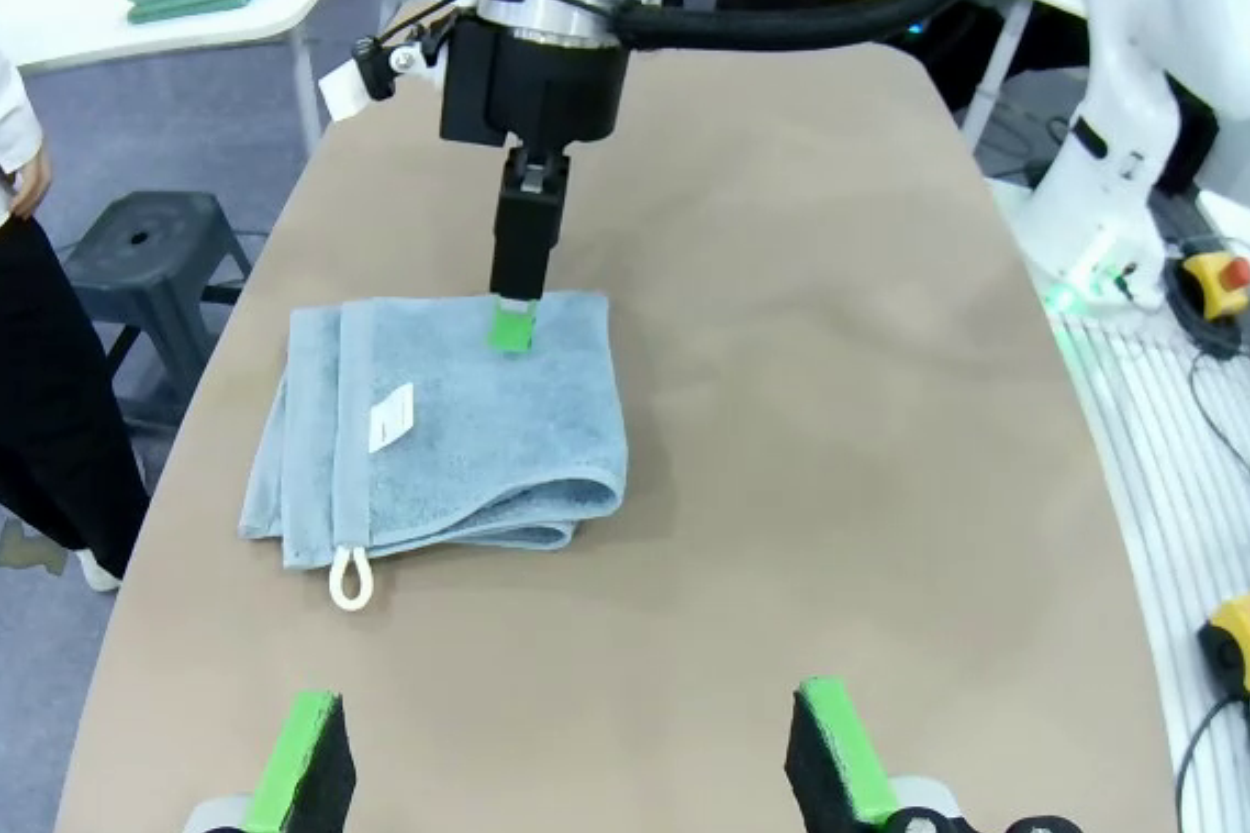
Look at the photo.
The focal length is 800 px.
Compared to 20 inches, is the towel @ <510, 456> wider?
no
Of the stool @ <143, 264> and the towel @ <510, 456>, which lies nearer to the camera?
the towel
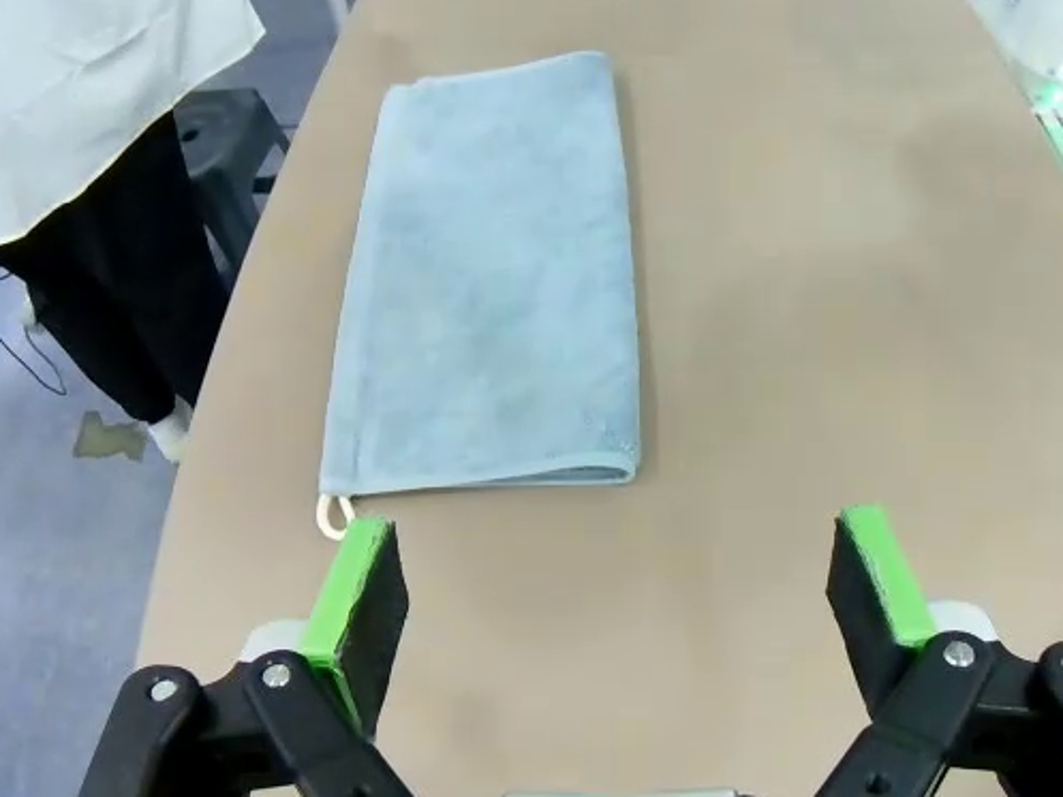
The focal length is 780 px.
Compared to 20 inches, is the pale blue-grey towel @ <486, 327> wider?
no
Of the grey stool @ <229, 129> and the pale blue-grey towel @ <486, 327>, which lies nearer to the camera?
the pale blue-grey towel
